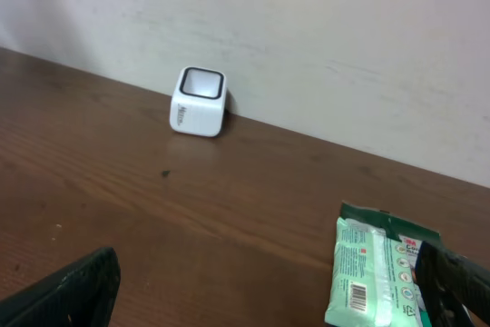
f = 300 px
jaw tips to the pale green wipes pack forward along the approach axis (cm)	11.8
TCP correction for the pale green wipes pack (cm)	right: 9.9 and down: 15.1
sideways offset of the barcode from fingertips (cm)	right: 8.7
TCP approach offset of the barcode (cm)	12.9
